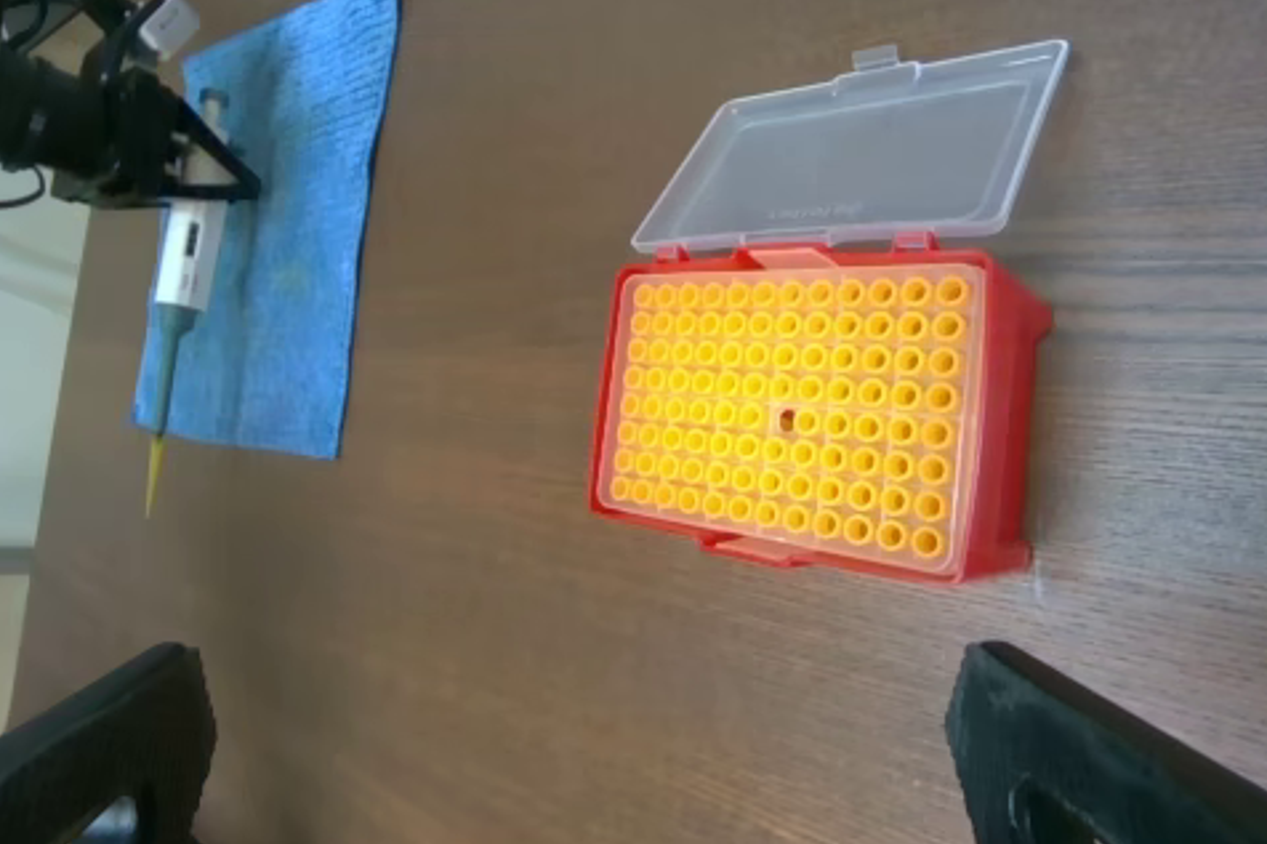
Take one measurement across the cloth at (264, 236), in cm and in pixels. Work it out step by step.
True size: about 30.3 cm
Edge pixels: (235, 446), (296, 11)
Apparent size = sqrt((296 - 235)^2 + (446 - 11)^2) = 439 px
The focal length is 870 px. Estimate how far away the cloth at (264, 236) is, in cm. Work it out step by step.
Distance = focal length * true size / apparent size = 870 * 30.3 / 439 = 60.0 cm
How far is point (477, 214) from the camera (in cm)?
44.5
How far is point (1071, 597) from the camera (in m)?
0.24
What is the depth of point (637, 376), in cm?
28.6
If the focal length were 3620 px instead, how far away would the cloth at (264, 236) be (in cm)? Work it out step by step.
Distance = focal length * true size / apparent size = 3620 * 30.3 / 439 = 249.9 cm
